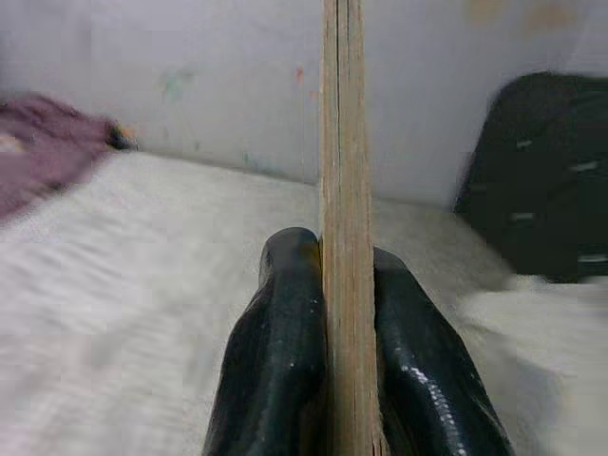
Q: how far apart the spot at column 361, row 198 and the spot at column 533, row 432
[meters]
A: Estimated: 0.658 m.
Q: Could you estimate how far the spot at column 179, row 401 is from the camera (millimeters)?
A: Estimated at 513 mm.
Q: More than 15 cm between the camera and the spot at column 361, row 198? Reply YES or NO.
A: NO
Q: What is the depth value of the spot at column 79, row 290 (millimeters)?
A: About 673 mm from the camera.
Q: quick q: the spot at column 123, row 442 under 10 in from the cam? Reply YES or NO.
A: NO
